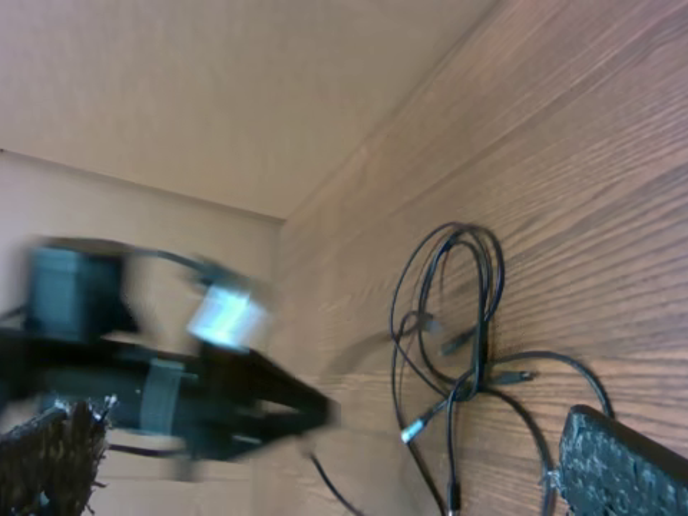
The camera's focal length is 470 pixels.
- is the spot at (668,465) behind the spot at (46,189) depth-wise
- No.
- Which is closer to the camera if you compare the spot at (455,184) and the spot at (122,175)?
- The spot at (455,184).
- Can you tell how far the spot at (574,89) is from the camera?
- 38.1 cm.
